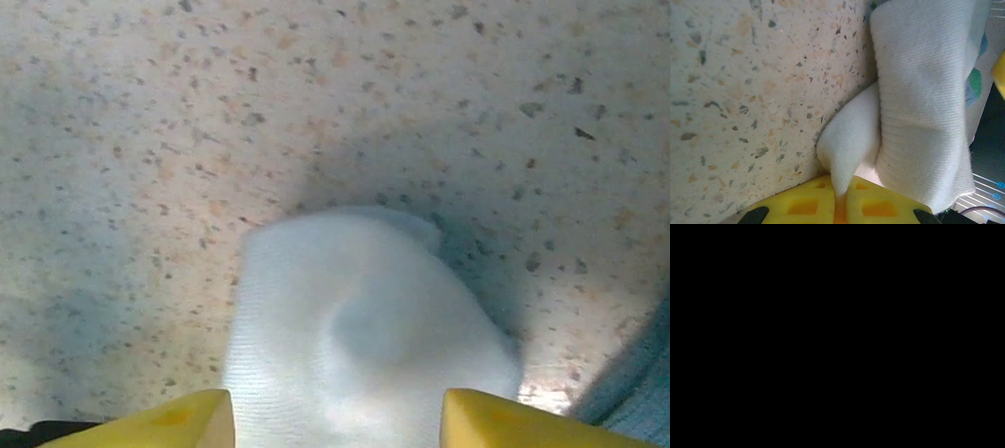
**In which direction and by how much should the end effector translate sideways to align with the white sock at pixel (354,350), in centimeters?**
Right 0.5 cm.

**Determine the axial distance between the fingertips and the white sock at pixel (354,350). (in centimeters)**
3.1 cm.

